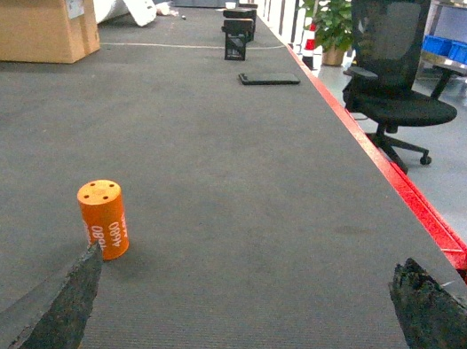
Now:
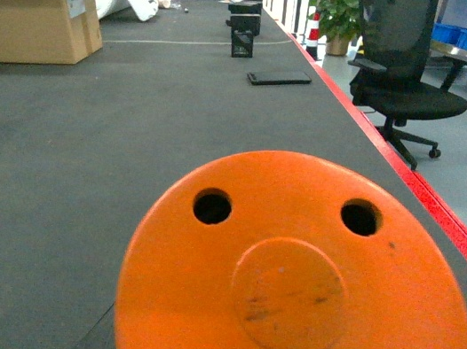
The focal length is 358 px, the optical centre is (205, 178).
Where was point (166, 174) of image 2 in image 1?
[155, 161]
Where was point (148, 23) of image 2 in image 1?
[146, 28]
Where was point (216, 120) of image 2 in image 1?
[206, 115]
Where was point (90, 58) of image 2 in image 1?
[87, 59]
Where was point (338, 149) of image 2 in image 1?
[321, 142]
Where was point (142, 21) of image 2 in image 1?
[140, 26]
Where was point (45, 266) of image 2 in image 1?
[36, 237]
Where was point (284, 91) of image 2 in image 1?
[273, 91]
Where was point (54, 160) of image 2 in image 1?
[48, 147]
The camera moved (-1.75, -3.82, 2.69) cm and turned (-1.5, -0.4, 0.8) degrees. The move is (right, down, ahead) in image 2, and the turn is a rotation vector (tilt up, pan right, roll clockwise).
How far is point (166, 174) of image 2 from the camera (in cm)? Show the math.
Match in image 1: (155, 161)
Lens distortion: small
Without the rotation = (155, 161) rotated by (1.5, 0.4, -0.8) degrees = (157, 152)
Disparity in y = 152 - 174 = -22 px
Pixels from centre = 152 - 178 = -26 px
Depth = (focal length · move down - pixels from centre · move ahead) / disparity = (358 · (-3.82) - (-26) · 2.69) / (-22) = (-1367.56 - (-69.94)) / (-22) = -1297.62 / (-22) = 59.0 cm
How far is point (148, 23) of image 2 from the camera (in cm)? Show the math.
Match in image 1: (146, 28)
Lens distortion: small
Without the rotation = (146, 28) rotated by (1.5, 0.4, -0.8) degrees = (146, 18)
Disparity in y = 18 - 23 = -5 px, too small to triangulate
Estimated depth ≈ 181.8 cm
